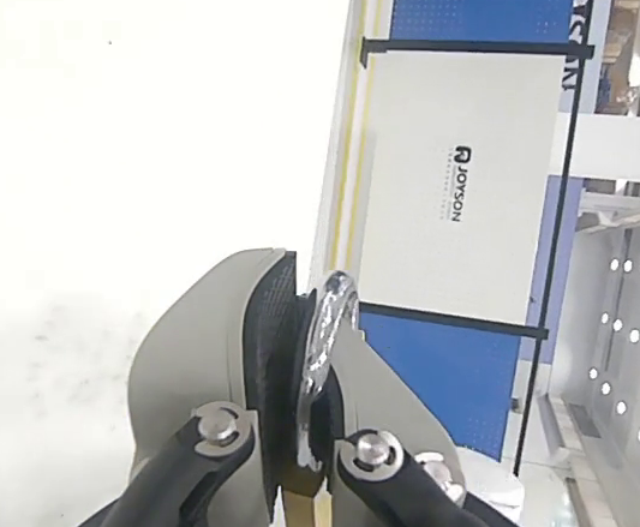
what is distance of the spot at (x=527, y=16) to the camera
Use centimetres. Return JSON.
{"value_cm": 294}
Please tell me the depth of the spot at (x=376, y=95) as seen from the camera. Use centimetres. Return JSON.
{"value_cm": 322}
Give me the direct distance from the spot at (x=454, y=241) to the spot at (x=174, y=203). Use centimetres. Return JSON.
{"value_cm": 288}
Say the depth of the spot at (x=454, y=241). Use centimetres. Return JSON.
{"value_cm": 315}
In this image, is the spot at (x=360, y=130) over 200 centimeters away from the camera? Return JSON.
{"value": true}
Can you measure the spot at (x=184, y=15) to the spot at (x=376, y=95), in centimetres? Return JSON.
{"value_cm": 298}
